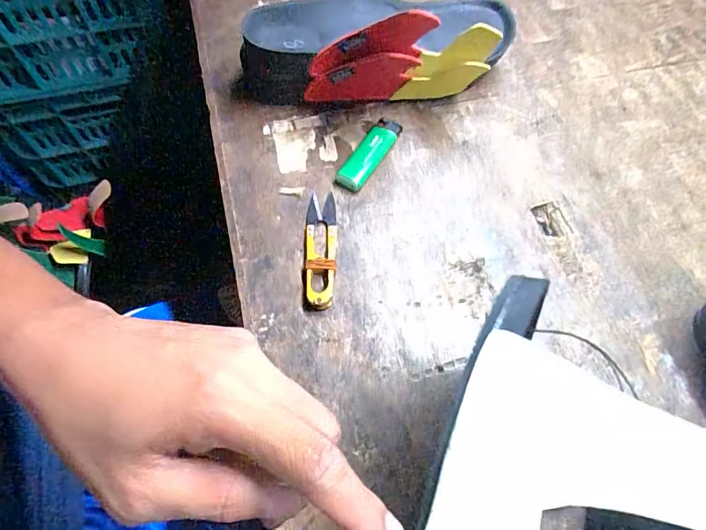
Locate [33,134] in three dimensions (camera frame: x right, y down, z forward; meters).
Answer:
(-0.549, -0.223, 0.715)

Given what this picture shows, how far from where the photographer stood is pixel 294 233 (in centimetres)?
33.8

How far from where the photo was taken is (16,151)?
2.404ft

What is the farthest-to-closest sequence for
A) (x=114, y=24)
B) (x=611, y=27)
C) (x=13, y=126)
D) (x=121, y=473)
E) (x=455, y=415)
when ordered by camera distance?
(x=13, y=126) > (x=114, y=24) > (x=611, y=27) > (x=455, y=415) > (x=121, y=473)

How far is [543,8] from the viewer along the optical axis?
48.1cm

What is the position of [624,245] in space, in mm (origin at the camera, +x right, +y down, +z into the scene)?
(216, -16, 347)

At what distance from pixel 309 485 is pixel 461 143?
0.322 m

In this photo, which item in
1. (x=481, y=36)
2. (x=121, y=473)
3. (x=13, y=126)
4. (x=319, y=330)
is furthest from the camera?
(x=13, y=126)

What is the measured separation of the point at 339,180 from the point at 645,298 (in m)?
0.251

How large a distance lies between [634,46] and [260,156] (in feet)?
1.349

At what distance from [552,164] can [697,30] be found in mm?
276

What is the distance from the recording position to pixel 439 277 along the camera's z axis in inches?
12.92

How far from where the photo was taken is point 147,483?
0.159m

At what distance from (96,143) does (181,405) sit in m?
0.789

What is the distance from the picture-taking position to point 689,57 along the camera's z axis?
451mm

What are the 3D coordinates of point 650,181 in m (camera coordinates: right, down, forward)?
(0.259, -0.073, 0.380)

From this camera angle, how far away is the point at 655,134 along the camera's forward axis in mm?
401

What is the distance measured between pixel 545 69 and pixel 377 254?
27.6 centimetres

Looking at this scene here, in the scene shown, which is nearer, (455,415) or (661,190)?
(455,415)

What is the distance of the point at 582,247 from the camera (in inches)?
13.58

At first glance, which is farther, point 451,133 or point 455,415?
point 451,133

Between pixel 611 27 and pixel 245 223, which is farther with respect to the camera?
pixel 611 27

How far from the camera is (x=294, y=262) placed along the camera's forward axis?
326 millimetres
